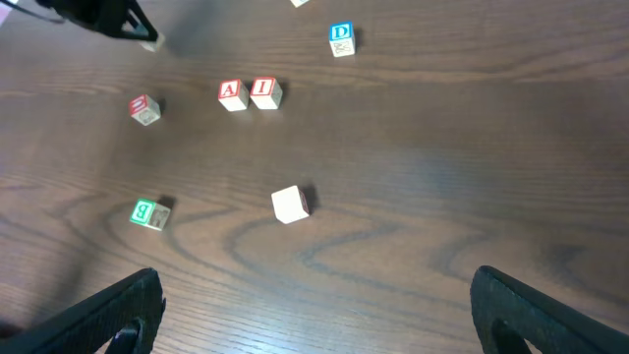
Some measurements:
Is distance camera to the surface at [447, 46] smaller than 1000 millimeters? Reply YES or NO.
YES

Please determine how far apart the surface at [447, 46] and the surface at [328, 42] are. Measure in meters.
Around 0.160 meters.

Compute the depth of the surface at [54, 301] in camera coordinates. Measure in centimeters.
The depth is 42.2 centimeters.

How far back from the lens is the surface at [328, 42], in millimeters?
457 millimeters from the camera.

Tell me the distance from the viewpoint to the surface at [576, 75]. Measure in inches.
It's roughly 13.4 inches from the lens.

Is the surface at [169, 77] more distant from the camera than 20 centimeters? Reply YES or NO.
YES

